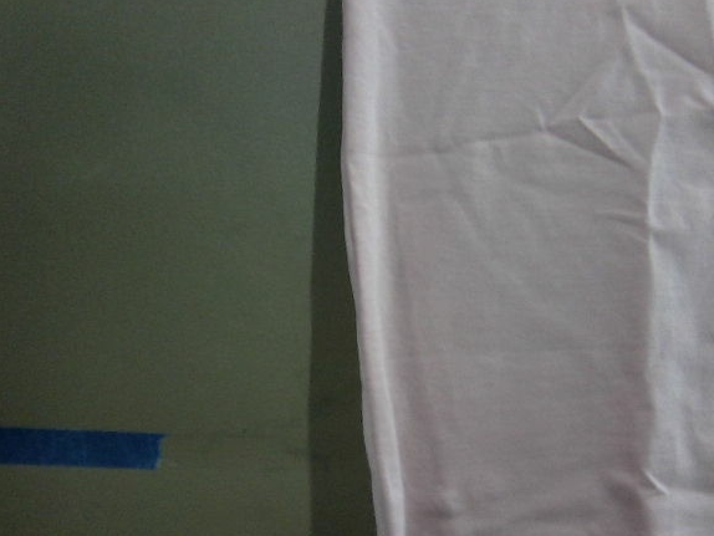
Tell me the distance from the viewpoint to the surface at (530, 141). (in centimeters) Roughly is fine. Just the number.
18

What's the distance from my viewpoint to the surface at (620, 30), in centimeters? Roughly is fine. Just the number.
19

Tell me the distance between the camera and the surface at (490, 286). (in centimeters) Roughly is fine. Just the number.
18

